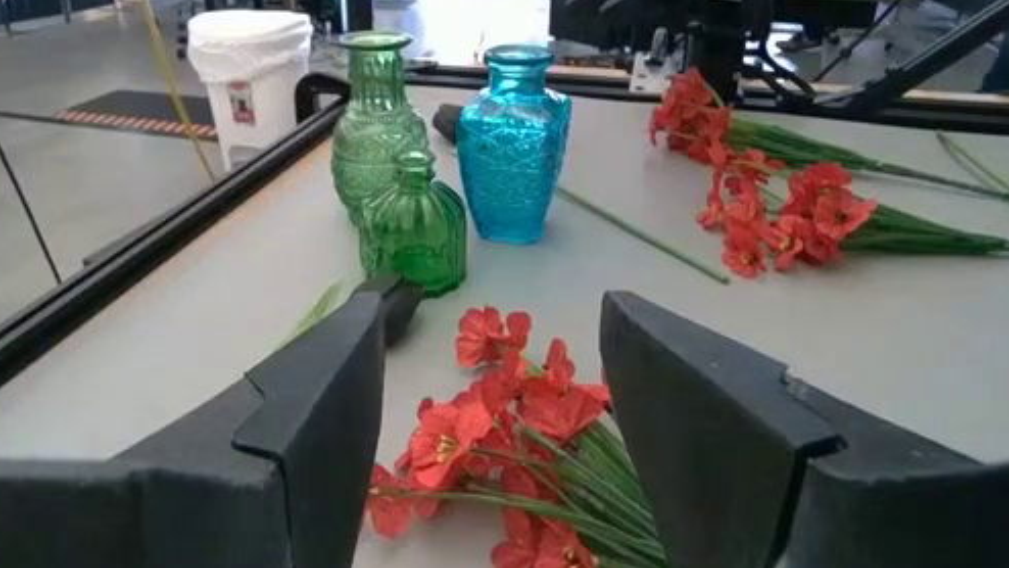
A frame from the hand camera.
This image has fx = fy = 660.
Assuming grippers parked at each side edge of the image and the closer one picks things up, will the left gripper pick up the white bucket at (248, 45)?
yes
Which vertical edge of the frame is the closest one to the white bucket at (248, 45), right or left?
left
